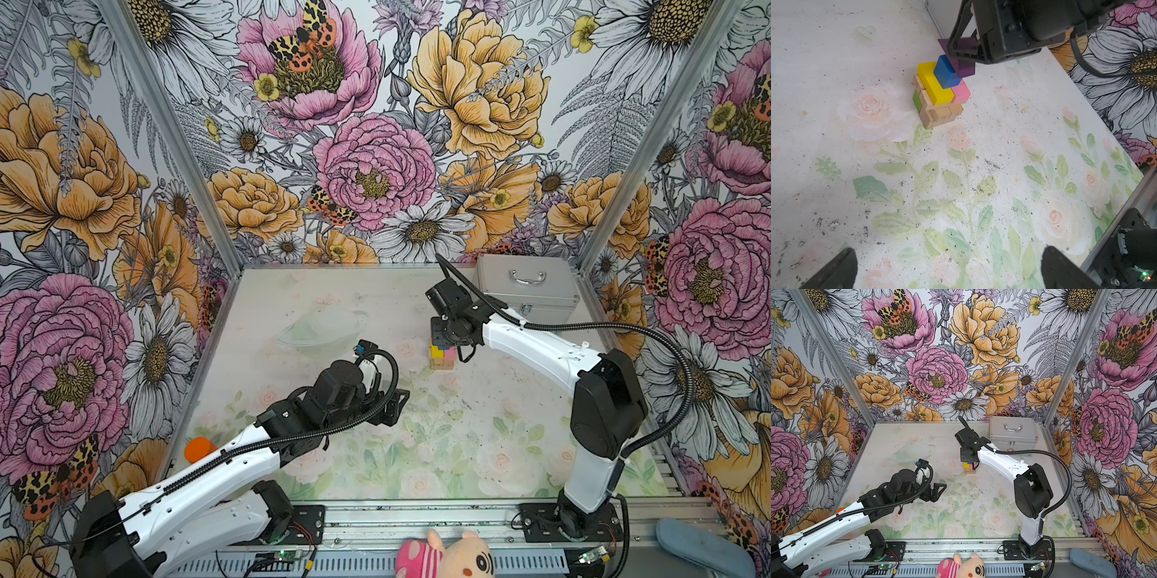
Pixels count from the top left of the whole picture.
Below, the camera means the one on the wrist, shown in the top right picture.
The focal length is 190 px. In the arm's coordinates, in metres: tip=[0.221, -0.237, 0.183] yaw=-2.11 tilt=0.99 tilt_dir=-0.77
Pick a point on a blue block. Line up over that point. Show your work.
Blue block: pixel (946, 72)
Going straight down, the gripper lands at: (902, 260)
Offset right in the image ≈ 0.022 m
Offset up in the image ≈ 0.204 m
Image right, in the arm's axes = (cos(yaw), sin(yaw)) = (cos(-2.11), sin(-2.11)) = (-0.513, -0.858)
Image up, in the arm's axes = (-sin(yaw), cos(yaw)) = (0.858, -0.513)
Move = offset right × image right + offset up × image up = 0.022 × (-0.513, -0.858) + 0.204 × (0.858, -0.513) = (0.164, -0.124) m
Target = tip + move = (0.221, -0.237) + (0.164, -0.124) = (0.385, -0.361) m
Length of the move = √(0.164² + (-0.124)²) = 0.206 m
Lined up before the move (within 0.02 m)? 0.206 ≥ 0.02, so no
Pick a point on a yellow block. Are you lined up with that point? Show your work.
Yellow block: pixel (936, 86)
Going straight down, the gripper lands at: (902, 260)
Offset right in the image ≈ 0.014 m
Offset up in the image ≈ 0.202 m
Image right, in the arm's axes = (cos(yaw), sin(yaw)) = (cos(-2.11), sin(-2.11)) = (-0.513, -0.858)
Image up, in the arm's axes = (-sin(yaw), cos(yaw)) = (0.858, -0.513)
Move = offset right × image right + offset up × image up = 0.014 × (-0.513, -0.858) + 0.202 × (0.858, -0.513) = (0.166, -0.116) m
Target = tip + move = (0.221, -0.237) + (0.166, -0.116) = (0.387, -0.353) m
Length of the move = √(0.166² + (-0.116)²) = 0.203 m
Lined up (within 0.02 m)? 0.203 ≥ 0.02, so no
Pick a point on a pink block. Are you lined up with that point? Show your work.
Pink block: pixel (962, 91)
Going straight down, the gripper lands at: (902, 260)
Offset right in the image ≈ 0.054 m
Offset up in the image ≈ 0.205 m
Image right, in the arm's axes = (cos(yaw), sin(yaw)) = (cos(-2.11), sin(-2.11)) = (-0.513, -0.858)
Image up, in the arm's axes = (-sin(yaw), cos(yaw)) = (0.858, -0.513)
Move = offset right × image right + offset up × image up = 0.054 × (-0.513, -0.858) + 0.205 × (0.858, -0.513) = (0.148, -0.151) m
Target = tip + move = (0.221, -0.237) + (0.148, -0.151) = (0.369, -0.388) m
Length of the move = √(0.148² + (-0.151)²) = 0.211 m
Lined up (within 0.02 m)? 0.211 ≥ 0.02, so no
